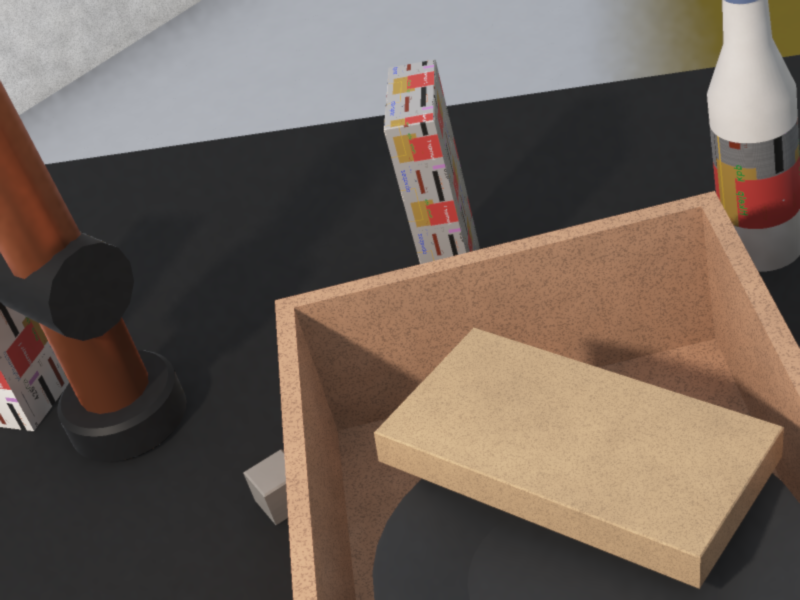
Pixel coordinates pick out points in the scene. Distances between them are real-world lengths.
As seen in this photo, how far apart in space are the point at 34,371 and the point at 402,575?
0.435 m

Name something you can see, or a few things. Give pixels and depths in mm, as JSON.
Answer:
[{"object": "box", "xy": [585, 452], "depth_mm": 739}]

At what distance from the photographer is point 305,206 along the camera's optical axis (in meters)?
1.201

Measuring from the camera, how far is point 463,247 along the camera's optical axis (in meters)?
0.995

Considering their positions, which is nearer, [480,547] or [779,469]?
[480,547]

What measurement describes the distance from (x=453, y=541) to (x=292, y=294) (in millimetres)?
400

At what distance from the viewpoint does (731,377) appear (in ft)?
3.017

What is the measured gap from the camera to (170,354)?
1081 mm

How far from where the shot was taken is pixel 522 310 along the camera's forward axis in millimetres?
917

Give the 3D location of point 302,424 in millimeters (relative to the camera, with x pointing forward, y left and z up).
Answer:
(804, 58, -74)

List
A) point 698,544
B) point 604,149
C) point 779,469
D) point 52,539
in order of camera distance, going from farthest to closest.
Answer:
1. point 604,149
2. point 52,539
3. point 779,469
4. point 698,544

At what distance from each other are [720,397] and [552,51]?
2.146 metres

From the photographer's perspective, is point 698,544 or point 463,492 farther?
point 463,492

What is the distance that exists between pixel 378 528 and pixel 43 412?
31.9cm

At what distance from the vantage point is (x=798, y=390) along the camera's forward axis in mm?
737

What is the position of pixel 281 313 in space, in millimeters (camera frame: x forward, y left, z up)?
(892, 78, -9)

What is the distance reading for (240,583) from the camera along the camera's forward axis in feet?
2.886

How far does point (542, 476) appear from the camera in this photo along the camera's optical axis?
2.388 feet
